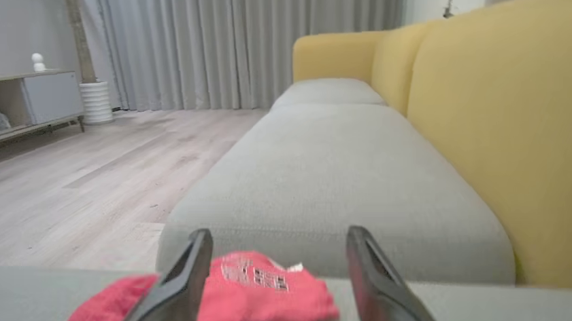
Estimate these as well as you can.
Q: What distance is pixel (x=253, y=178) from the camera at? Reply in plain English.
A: Somewhere near 0.6 m.
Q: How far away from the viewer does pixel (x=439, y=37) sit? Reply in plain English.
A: Somewhere near 1.1 m.
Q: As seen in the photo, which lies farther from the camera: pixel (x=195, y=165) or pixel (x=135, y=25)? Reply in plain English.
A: Probably pixel (x=135, y=25).
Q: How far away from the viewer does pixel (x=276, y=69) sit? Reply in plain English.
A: It's roughly 3.5 m from the lens.
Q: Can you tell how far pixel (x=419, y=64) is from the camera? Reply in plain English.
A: It's about 1.3 m away.
